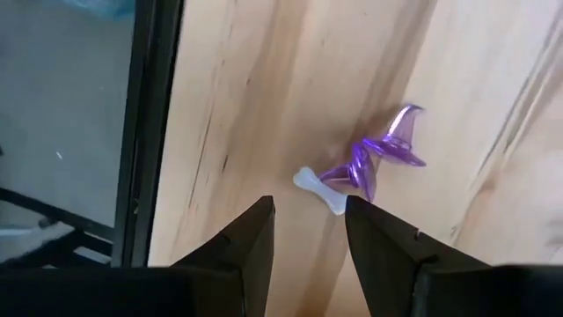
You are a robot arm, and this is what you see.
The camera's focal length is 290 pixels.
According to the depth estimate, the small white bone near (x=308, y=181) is 5 inches from the camera.
